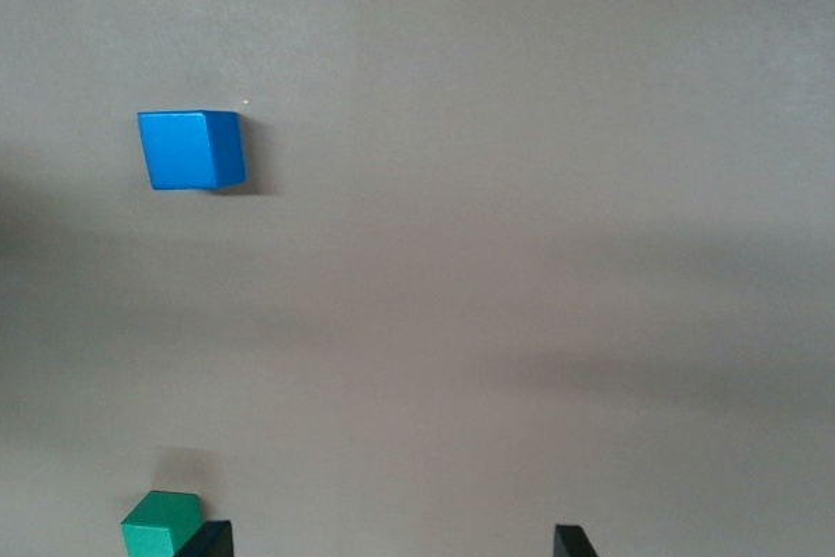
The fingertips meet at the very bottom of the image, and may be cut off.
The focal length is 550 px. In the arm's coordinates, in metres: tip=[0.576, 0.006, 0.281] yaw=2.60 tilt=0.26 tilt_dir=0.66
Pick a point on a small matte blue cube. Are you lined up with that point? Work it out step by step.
Small matte blue cube: at (193, 146)
Where the gripper would land: (451, 289)
Error right in the picture ~ -0.169 m
Error up in the picture ~ 0.110 m
Picture right, in the arm's axes = (cos(yaw), sin(yaw)) = (cos(2.60), sin(2.60)) = (-0.857, 0.516)
Picture up, in the arm's axes = (-sin(yaw), cos(yaw)) = (-0.516, -0.857)
Move = error right * picture right + error up * picture up = -0.169 * (-0.857, 0.516) + 0.110 * (-0.516, -0.857) = (0.088, -0.181) m
New position = tip + move = (0.576, 0.006) + (0.088, -0.181) = (0.664, -0.175) m
Distance to move = sqrt(0.088**2 + (-0.181)**2) = 0.201 m
Lined up (within 0.02 m)? 0.201 >= 0.02, so no
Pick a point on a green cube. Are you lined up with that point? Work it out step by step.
Green cube: at (165, 519)
Where the gripper would land: (451, 289)
Error right in the picture ~ -0.262 m
Error up in the picture ~ -0.214 m
Picture right, in the arm's axes = (cos(yaw), sin(yaw)) = (cos(2.60), sin(2.60)) = (-0.857, 0.516)
Picture up, in the arm's axes = (-sin(yaw), cos(yaw)) = (-0.516, -0.857)
Move = error right * picture right + error up * picture up = -0.262 * (-0.857, 0.516) + (-0.214) * (-0.516, -0.857) = (0.335, 0.048) m
New position = tip + move = (0.576, 0.006) + (0.335, 0.048) = (0.911, 0.054) m
Distance to move = sqrt(0.335**2 + 0.048**2) = 0.338 m
Lined up (within 0.02 m)? 0.338 >= 0.02, so no
